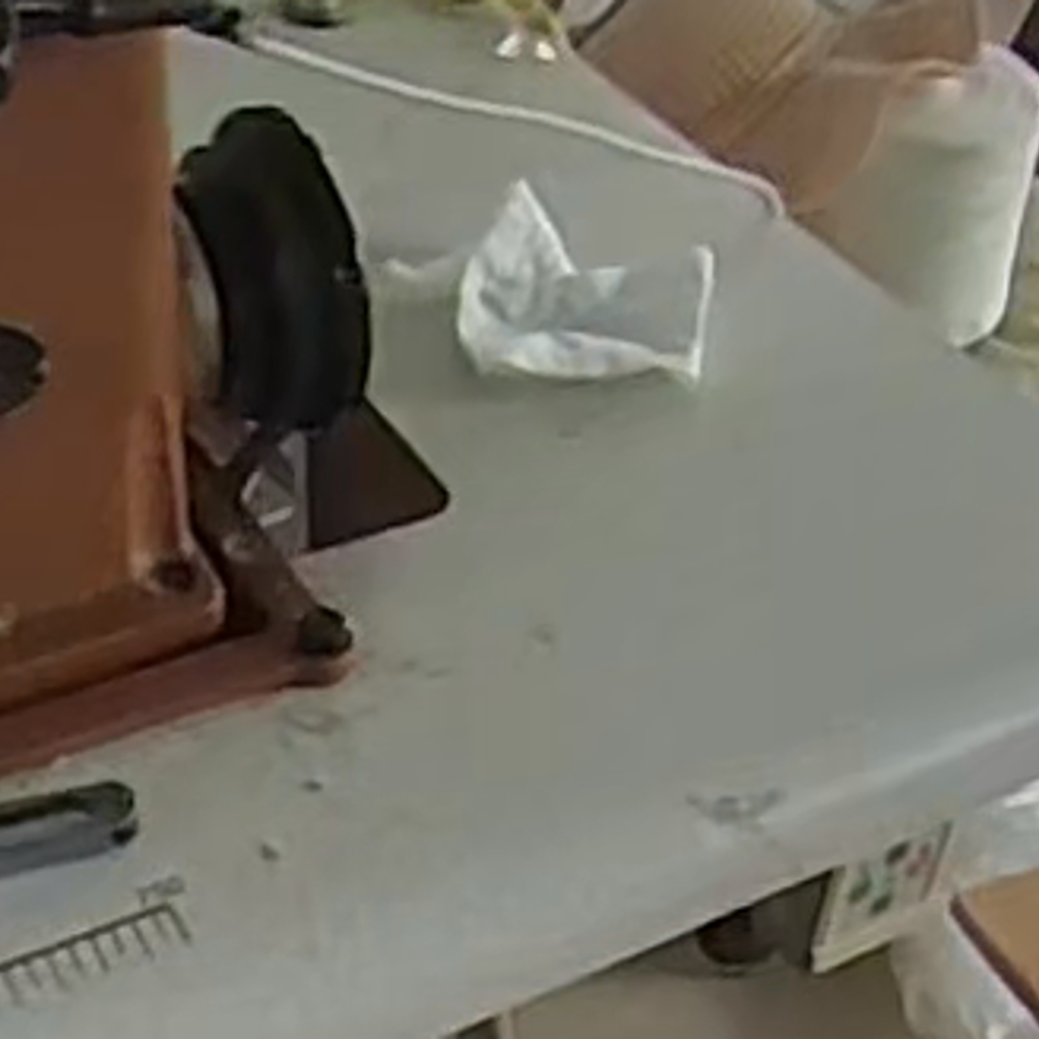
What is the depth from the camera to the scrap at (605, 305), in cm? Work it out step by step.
Opposite edges: (458, 281), (715, 281)
Physical size parallel to the image plane ≈ 8.6 cm
Size in pixels = 715 − 458 = 257 px
Focal length ≈ 1950 px
Depth = focal length × physical size ÷ size in pixels = 1950 × 8.6 ÷ 257 = 65.3 cm
